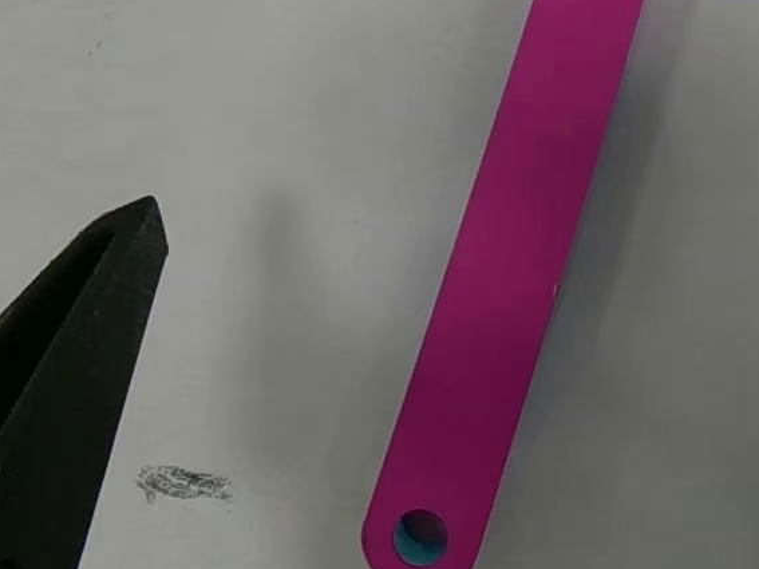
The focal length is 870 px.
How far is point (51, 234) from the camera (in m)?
0.178
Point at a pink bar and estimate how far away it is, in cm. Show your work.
Position in the image: (482, 344)
Opposite edges: (459, 230), (564, 264)
Apparent size = √((564 − 459)² + (264 − 230)²) = 110 px
Actual size ≈ 2.0 cm
Depth = focal length × actual size ÷ apparent size = 870 × 2.0 ÷ 110 = 15.8 cm
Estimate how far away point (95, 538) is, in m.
0.162
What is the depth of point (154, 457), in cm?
16.5
